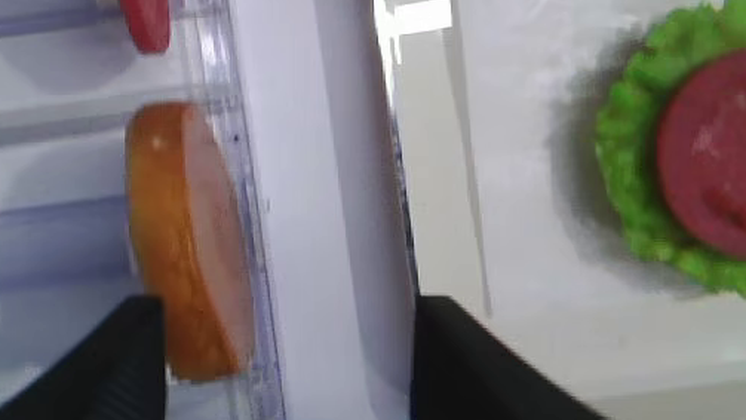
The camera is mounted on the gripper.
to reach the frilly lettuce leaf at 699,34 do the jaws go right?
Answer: Yes.
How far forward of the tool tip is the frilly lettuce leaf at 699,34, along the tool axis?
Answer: Around 6.5 in forward.
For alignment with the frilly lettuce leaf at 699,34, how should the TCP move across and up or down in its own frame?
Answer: Move the gripper 6.0 in right and 0.8 in up.
